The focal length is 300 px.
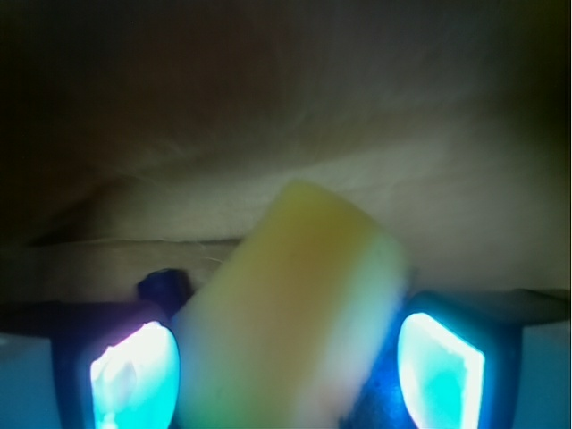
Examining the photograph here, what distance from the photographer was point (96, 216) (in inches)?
3.80

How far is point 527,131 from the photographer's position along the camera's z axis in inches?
3.23

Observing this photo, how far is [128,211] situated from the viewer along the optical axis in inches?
3.81

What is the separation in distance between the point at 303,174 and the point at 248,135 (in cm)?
2.1

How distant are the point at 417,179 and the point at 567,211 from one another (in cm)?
4.8

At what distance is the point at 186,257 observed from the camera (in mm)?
97

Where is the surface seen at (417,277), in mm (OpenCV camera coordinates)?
(45, 18, 90)

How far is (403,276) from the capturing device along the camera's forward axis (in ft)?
0.291

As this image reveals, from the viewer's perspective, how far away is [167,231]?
0.322 ft

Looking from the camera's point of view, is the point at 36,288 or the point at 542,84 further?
the point at 36,288

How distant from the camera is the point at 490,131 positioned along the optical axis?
0.084 m

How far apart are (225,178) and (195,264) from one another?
0.099ft

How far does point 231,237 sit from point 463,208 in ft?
0.240

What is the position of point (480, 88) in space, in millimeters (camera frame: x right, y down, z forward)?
(60, -38, 80)

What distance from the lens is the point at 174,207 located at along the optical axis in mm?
97

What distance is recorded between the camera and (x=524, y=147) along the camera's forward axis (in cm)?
8.3

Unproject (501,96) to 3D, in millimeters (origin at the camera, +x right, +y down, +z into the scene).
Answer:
(67, -36, 80)

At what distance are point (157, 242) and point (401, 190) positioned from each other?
3.21 inches

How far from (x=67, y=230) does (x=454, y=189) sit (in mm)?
126
